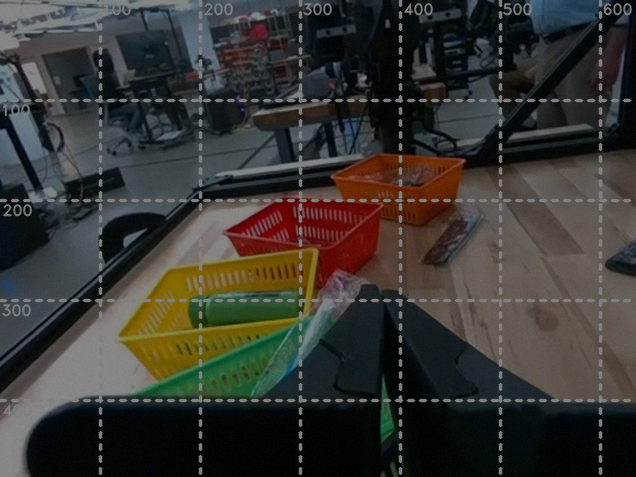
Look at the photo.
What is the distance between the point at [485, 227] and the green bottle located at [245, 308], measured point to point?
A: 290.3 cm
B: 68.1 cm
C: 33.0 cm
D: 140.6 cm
C
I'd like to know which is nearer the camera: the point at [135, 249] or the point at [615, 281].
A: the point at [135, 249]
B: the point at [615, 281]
B
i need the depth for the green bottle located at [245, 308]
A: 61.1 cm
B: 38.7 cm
B
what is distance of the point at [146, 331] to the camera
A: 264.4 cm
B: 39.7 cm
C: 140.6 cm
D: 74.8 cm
B
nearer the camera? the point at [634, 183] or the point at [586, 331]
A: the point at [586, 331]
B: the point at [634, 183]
A
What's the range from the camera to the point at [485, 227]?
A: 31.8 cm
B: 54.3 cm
B
